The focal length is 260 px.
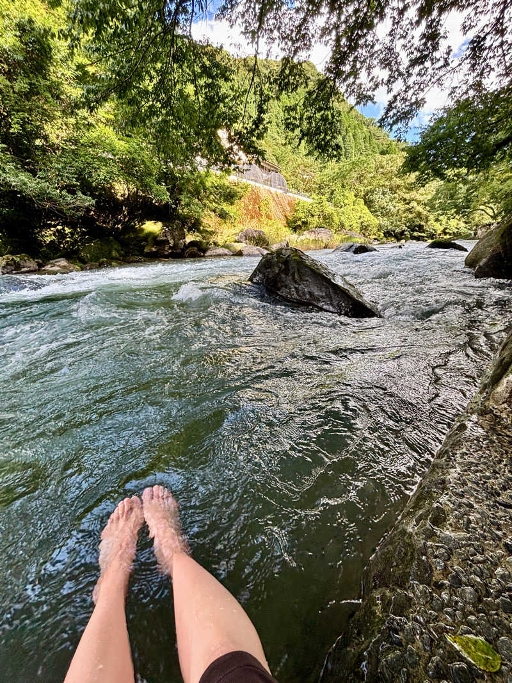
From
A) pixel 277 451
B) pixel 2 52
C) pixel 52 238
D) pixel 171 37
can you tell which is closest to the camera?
pixel 277 451

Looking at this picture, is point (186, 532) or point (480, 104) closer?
point (186, 532)

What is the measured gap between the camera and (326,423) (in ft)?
5.57

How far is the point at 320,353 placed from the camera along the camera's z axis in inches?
103

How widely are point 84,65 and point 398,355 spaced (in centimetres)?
489

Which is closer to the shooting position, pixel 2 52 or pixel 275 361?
pixel 275 361

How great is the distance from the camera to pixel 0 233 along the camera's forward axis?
8570 millimetres

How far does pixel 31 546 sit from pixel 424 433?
200 cm

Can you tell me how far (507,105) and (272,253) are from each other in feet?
15.9

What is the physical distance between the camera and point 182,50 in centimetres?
330

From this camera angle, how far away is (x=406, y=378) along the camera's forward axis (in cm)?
208

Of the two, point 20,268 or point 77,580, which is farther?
point 20,268

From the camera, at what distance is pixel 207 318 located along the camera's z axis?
371 centimetres

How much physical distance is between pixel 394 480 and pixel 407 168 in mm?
7073

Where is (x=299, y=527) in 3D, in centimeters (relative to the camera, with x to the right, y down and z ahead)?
(19, 79, 113)

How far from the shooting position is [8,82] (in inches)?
278

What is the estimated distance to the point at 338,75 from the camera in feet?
12.8

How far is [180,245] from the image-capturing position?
12.6 m

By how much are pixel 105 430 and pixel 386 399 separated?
190 centimetres

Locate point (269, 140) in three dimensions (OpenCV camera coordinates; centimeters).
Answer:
(165, -2521, 3309)

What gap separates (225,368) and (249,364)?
0.75 feet

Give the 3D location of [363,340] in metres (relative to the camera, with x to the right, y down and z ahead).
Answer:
(1.17, -0.01, 2.87)

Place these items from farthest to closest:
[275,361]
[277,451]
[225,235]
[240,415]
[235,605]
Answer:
[225,235] > [275,361] > [240,415] > [277,451] > [235,605]
